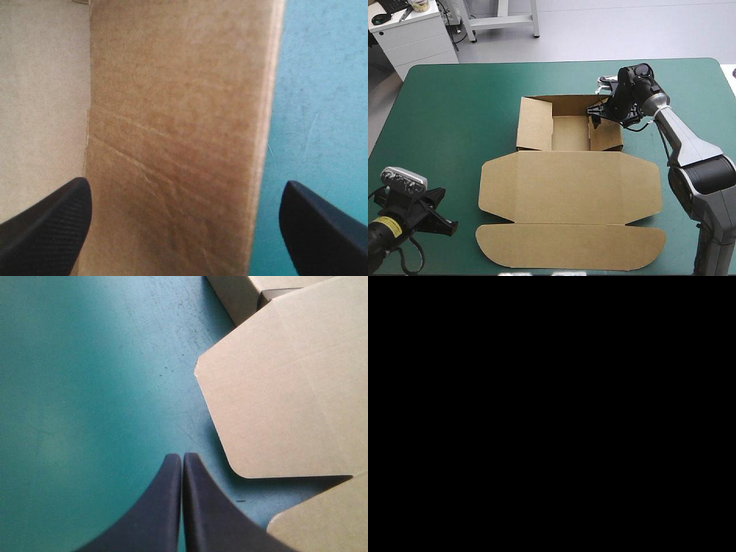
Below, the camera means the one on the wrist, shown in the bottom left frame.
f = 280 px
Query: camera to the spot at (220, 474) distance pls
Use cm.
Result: around 31.1 cm
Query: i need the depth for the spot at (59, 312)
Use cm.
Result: around 45.1 cm
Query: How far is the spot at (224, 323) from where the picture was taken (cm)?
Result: around 40.6 cm
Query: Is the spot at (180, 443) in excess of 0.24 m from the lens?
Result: yes
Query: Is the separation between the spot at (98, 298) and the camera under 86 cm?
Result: yes
